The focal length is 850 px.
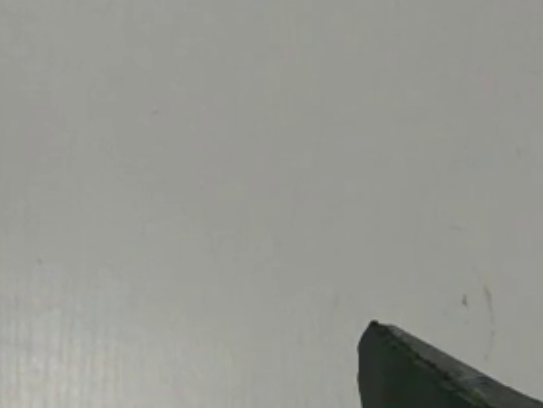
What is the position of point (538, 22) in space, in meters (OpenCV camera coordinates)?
(0.138, -0.097, 0.498)

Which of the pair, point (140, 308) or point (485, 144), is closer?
point (140, 308)

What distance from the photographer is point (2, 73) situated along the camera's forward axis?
1.086 feet

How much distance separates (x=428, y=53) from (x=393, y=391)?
338 mm

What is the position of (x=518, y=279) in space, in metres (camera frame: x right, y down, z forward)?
(0.121, 0.039, 0.464)

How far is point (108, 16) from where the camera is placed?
360 millimetres

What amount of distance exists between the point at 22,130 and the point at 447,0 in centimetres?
24.1

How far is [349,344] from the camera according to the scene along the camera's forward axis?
402 millimetres

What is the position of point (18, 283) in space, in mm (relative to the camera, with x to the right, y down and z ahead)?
(-100, 31, 322)

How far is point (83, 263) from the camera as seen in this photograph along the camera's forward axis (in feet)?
1.107

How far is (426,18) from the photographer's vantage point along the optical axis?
0.456 metres

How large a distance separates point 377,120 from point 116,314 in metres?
0.165

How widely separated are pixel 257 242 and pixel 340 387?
0.077 meters

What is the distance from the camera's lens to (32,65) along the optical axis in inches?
13.31

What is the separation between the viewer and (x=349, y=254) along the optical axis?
41.0cm

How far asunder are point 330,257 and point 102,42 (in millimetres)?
142

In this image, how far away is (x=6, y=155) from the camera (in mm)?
327

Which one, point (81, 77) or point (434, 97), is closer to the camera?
point (81, 77)

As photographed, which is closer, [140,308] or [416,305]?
[140,308]

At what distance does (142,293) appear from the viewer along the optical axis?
0.350 meters

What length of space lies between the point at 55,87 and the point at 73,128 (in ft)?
0.060
